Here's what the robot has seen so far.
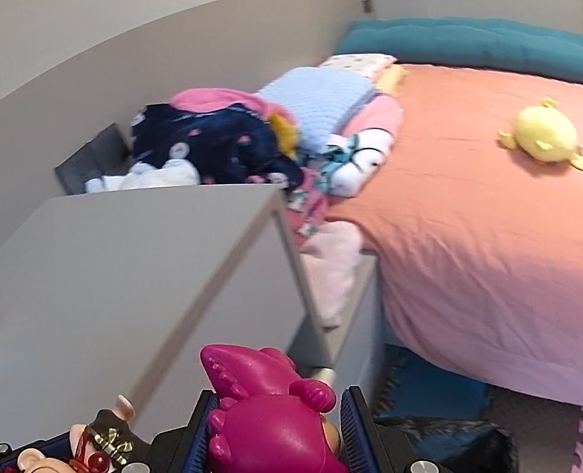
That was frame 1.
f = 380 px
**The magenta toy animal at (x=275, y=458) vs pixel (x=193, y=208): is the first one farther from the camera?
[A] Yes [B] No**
[B] No

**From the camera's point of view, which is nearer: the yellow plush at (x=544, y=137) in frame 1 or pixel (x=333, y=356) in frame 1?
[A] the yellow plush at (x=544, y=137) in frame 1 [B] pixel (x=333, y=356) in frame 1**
[B] pixel (x=333, y=356) in frame 1

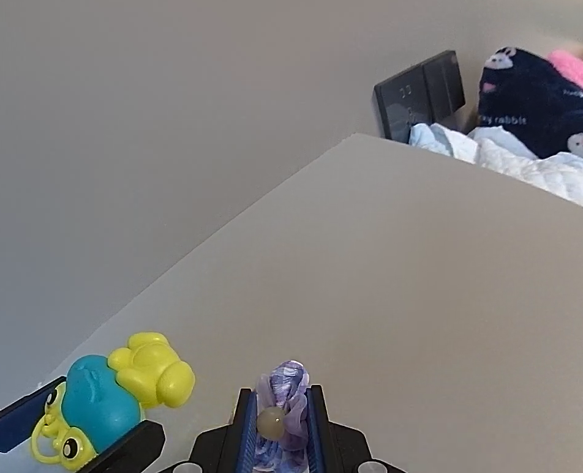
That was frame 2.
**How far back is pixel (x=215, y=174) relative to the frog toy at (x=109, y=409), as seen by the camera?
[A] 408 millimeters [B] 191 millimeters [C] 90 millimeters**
[B] 191 millimeters

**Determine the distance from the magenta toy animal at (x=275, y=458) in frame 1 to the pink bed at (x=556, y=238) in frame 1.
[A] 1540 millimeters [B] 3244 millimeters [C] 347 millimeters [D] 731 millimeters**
[D] 731 millimeters

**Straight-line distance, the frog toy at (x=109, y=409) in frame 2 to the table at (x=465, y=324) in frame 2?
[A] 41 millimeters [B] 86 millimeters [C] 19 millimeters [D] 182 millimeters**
[D] 182 millimeters

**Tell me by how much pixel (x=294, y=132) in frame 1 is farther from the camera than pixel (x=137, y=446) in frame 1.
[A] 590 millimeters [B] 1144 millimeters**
[A] 590 millimeters

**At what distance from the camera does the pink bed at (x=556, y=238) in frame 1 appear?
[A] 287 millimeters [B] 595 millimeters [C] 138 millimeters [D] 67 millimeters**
[B] 595 millimeters

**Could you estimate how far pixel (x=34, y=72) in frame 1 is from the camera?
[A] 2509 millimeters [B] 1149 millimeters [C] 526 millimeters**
[C] 526 millimeters

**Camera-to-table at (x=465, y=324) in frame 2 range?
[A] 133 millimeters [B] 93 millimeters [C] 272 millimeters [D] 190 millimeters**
[D] 190 millimeters

